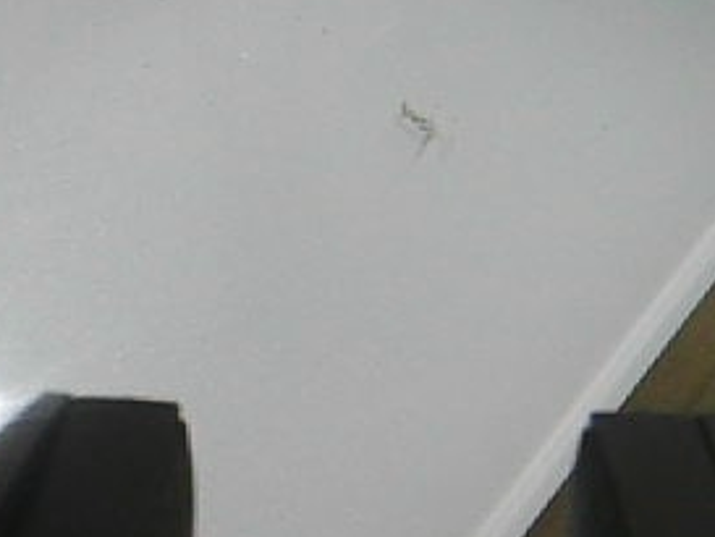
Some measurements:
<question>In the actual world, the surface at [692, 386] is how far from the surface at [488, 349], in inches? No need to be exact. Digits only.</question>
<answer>30</answer>
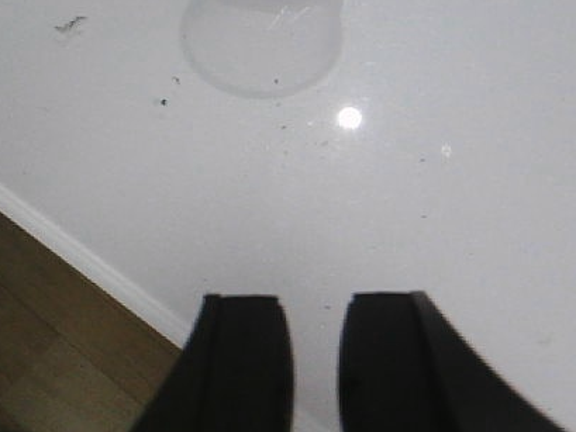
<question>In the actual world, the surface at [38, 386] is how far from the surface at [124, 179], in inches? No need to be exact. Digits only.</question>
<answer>33</answer>
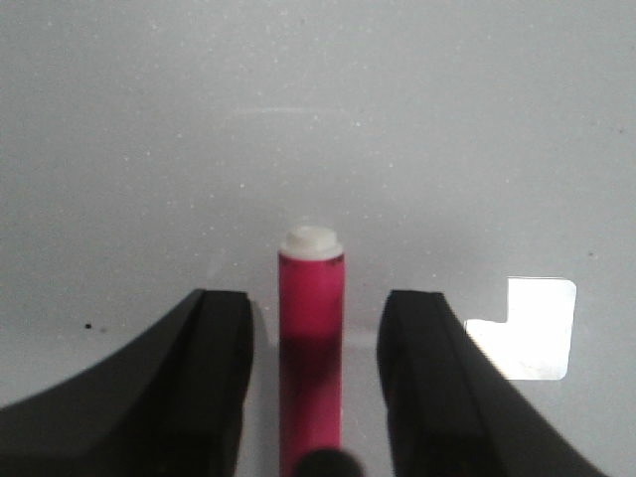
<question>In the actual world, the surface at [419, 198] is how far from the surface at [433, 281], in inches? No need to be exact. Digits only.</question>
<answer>1</answer>
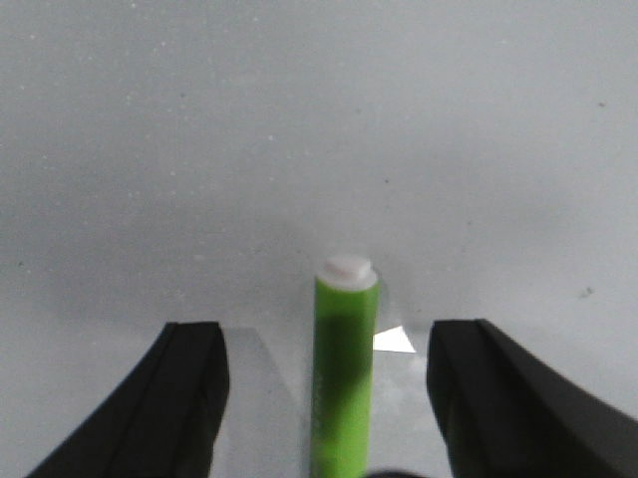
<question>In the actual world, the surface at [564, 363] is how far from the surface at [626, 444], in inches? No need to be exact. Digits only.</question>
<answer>3</answer>
